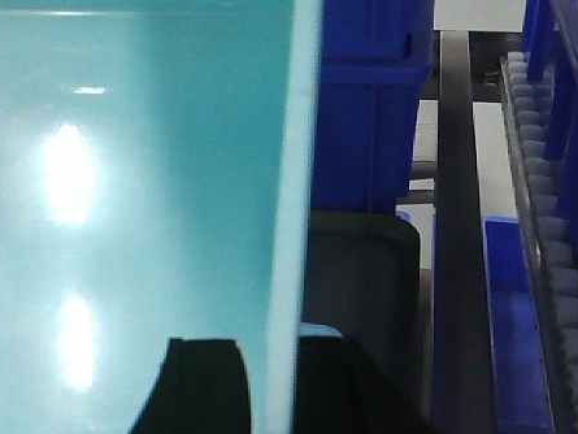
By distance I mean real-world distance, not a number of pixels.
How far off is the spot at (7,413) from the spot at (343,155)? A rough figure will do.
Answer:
Around 45 centimetres.
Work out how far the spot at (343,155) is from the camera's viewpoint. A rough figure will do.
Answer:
I'd say 60 centimetres.
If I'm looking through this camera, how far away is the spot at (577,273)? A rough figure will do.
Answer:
About 59 centimetres from the camera.
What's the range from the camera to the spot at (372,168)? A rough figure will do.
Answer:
Looks like 61 centimetres.
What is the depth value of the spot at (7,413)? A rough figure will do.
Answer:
Estimated at 19 centimetres.
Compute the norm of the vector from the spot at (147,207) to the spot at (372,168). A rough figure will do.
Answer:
Roughly 42 centimetres.
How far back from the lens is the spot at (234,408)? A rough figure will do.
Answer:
9 centimetres or so.
